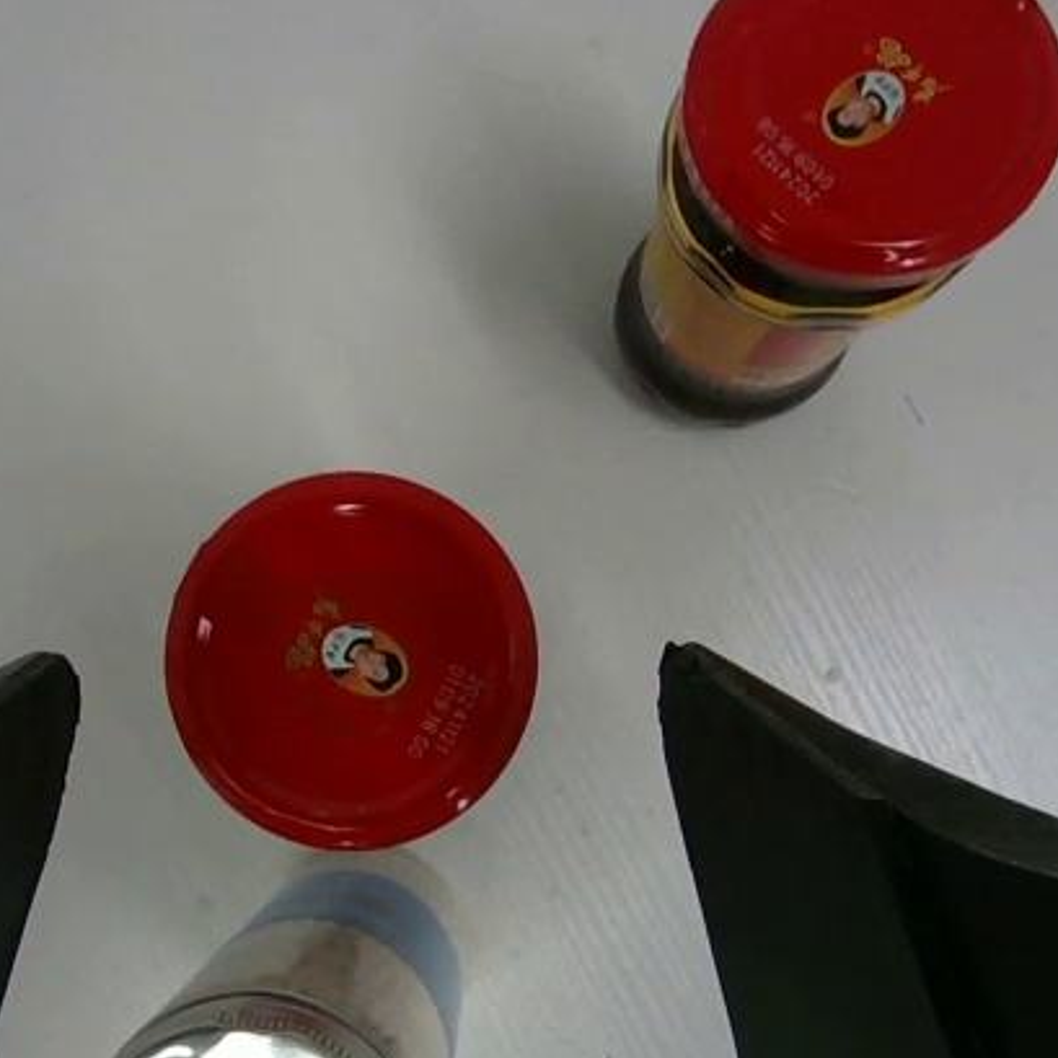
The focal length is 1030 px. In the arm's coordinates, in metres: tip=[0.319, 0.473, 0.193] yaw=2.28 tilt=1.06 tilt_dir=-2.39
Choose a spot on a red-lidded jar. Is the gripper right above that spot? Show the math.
Red-lidded jar: at (870, 117)
Going straight down, the gripper lands at: (383, 677)
Gap right in the image ≈ 0.087 m
Gap up in the image ≈ 0.093 m
Image right, in the arm's axes = (cos(yaw), sin(yaw)) = (cos(2.28), sin(2.28)) = (-0.651, 0.759)
Image up, in the arm's axes = (-sin(yaw), cos(yaw)) = (-0.759, -0.651)
Move = gap right × image right + gap up × image up = 0.087 × (-0.651, 0.759) + 0.093 × (-0.759, -0.651) = (-0.127, 0.005) m
Goal = tip + move = (0.319, 0.473) + (-0.127, 0.005) = (0.192, 0.478) m
Distance to move = √((-0.127)² + 0.005²) = 0.127 m
Lined up (within 0.02 m)? 0.127 ≥ 0.02, so no
